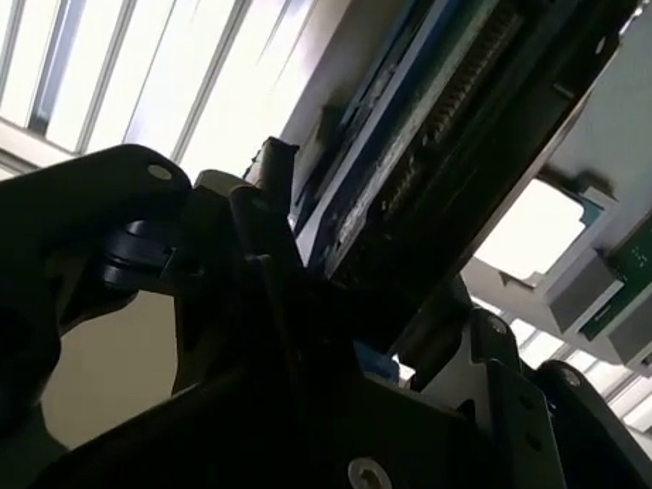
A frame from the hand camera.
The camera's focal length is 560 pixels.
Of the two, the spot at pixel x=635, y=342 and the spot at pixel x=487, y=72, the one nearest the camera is the spot at pixel x=487, y=72.
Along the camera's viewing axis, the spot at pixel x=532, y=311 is 27 cm out.
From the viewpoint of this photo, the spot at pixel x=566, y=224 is 23 cm away.
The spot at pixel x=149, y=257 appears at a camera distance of 10 cm.
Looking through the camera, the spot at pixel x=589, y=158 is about 23 cm away.
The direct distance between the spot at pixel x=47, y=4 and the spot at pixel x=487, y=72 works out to 20 cm.
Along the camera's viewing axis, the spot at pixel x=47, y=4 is 22 cm out.
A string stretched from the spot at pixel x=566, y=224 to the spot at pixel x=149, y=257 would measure 19 cm.
